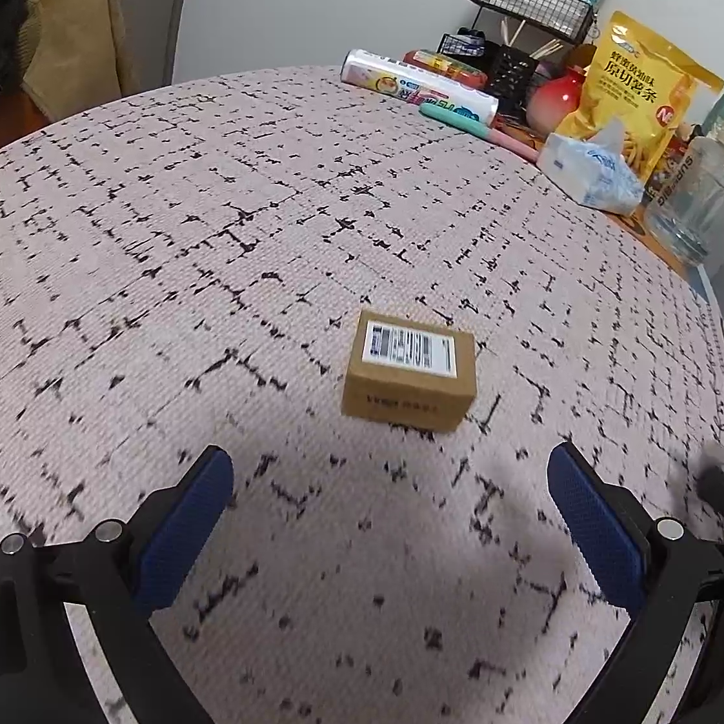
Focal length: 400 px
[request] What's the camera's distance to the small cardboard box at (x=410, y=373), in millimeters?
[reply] 136 mm
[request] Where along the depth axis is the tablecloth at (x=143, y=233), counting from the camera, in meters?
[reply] 0.174 m
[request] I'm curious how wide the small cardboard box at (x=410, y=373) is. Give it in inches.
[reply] 1.8 in
